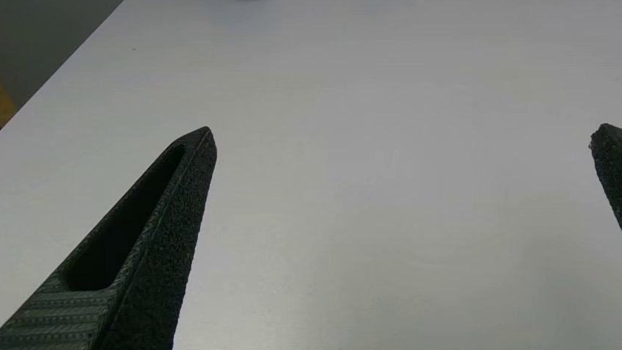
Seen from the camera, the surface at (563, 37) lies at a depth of 15 in.
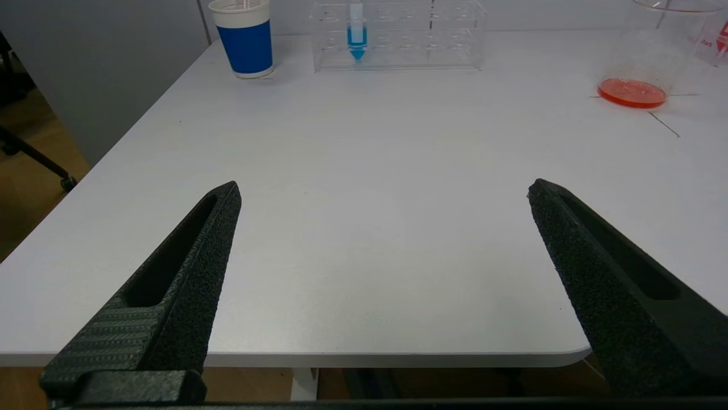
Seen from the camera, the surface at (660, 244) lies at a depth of 10 in.
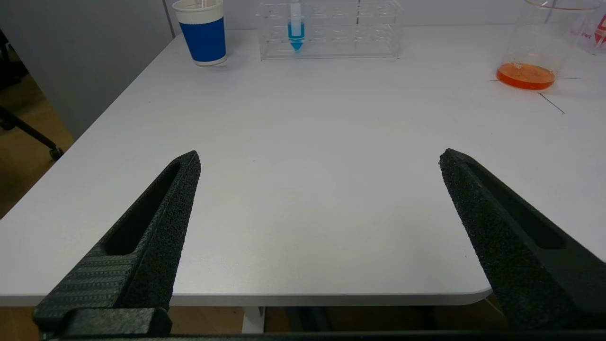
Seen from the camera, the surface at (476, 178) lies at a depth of 4 in.
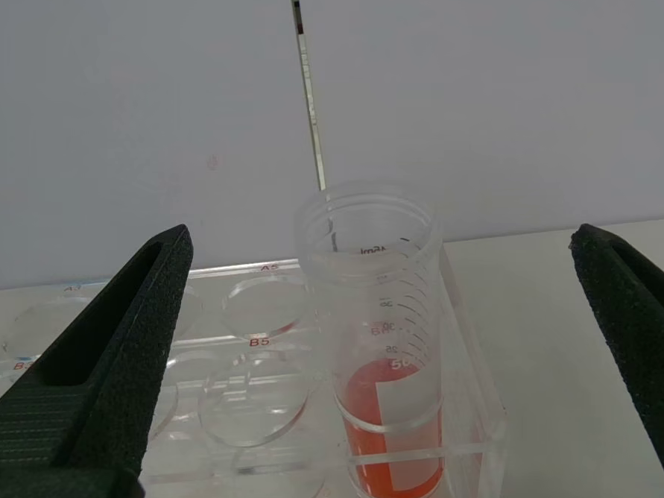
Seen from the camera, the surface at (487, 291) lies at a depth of 11 in.
